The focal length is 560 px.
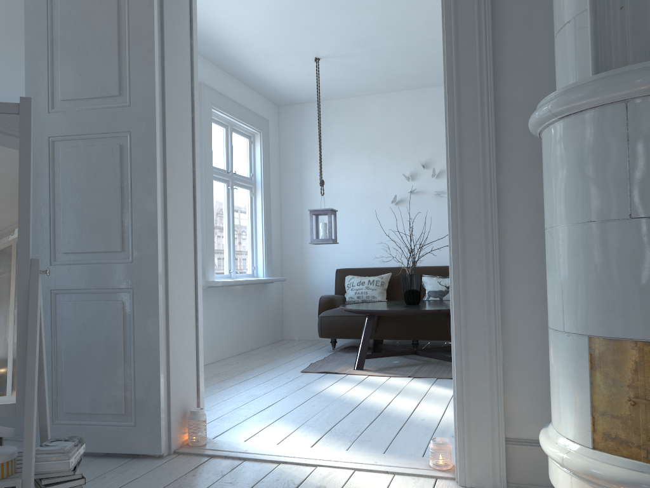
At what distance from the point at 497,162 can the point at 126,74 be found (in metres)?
1.70

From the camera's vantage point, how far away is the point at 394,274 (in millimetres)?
6059

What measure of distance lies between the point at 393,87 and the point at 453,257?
4454 mm

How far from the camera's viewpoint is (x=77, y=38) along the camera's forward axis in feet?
8.64

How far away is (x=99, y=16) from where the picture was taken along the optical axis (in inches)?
103

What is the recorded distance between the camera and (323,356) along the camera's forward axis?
211 inches

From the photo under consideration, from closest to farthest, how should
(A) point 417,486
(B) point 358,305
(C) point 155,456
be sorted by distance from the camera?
1. (A) point 417,486
2. (C) point 155,456
3. (B) point 358,305

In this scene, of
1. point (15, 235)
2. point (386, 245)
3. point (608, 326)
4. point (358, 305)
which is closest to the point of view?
point (608, 326)

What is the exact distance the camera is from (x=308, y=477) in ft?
7.42

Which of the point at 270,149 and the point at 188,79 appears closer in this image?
the point at 188,79

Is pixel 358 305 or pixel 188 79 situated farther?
pixel 358 305

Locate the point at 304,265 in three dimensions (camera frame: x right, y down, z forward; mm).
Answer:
(-244, 137, 6666)

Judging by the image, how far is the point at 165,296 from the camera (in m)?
2.62

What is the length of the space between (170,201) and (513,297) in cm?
159

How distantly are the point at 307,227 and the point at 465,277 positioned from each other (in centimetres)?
460

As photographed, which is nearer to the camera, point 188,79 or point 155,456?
point 155,456

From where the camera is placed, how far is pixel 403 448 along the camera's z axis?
2.59 meters

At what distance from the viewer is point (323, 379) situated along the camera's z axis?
4.25 metres

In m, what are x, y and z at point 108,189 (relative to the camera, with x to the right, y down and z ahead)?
(-0.99, -0.30, 2.59)

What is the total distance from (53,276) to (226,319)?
9.46ft

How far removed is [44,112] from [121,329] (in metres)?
1.09

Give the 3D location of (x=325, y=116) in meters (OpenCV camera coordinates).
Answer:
(0.00, -1.62, 6.61)

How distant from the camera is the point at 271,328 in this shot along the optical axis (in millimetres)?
6415
